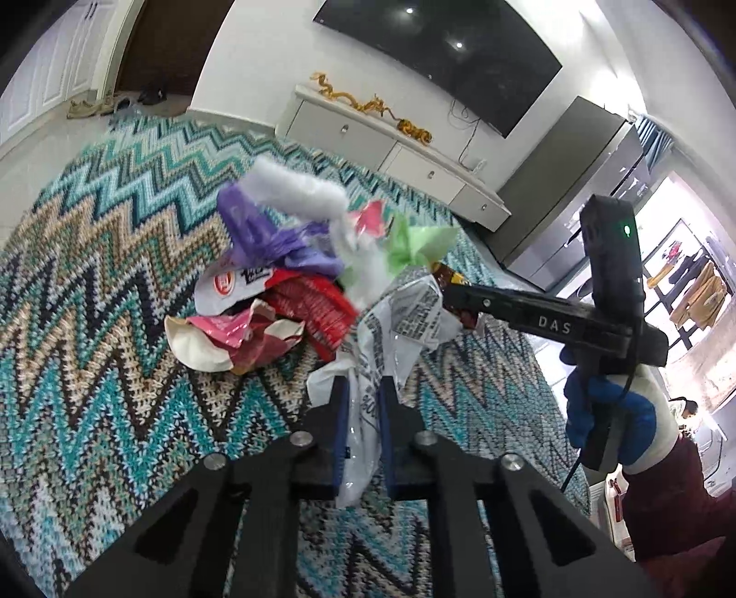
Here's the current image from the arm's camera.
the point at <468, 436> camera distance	0.195 meters
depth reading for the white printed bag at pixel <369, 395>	0.115 meters
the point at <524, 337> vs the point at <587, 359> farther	The point at <524, 337>
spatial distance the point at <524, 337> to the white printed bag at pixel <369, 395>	0.324 meters
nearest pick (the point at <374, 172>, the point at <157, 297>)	The point at <157, 297>
